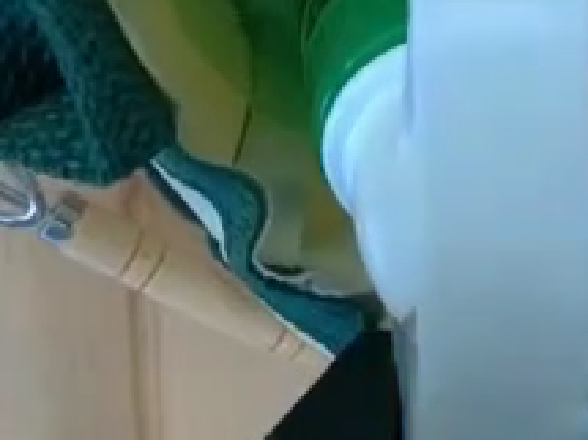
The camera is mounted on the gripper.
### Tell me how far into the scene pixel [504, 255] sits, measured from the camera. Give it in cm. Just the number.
7.0

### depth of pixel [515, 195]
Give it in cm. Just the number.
7.0

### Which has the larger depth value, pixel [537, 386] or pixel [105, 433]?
pixel [105, 433]

